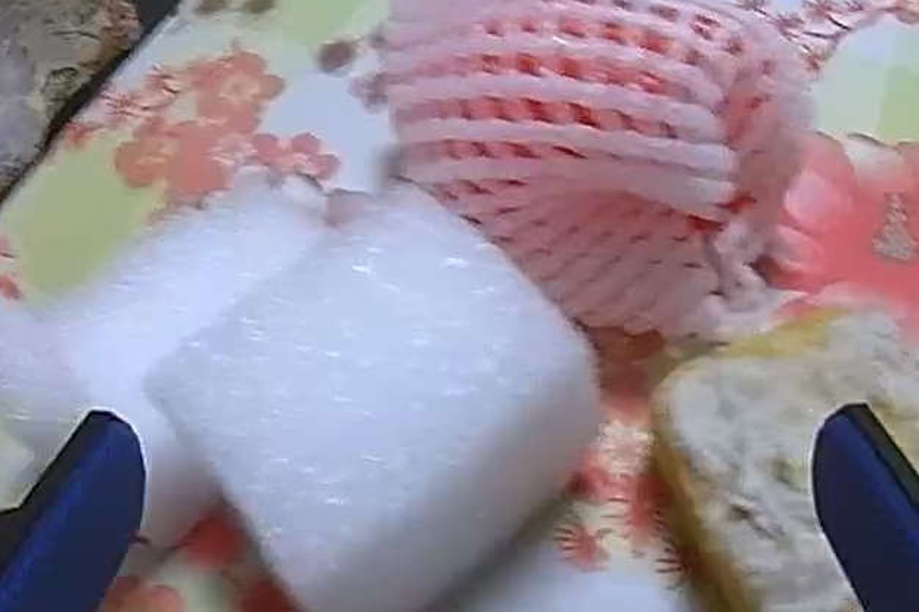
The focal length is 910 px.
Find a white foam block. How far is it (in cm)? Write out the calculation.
Pixel: (396, 403)
Edges: (246, 523), (539, 292)
Apparent span = √((539 − 246)² + (523 − 292)²) = 373 px
True span ≈ 6.2 cm
Distance = focal length × true span ÷ apparent span = 910 × 6.2 ÷ 373 = 15.1 cm
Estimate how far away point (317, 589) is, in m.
0.13
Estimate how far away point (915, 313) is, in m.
0.20
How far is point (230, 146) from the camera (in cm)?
26.8
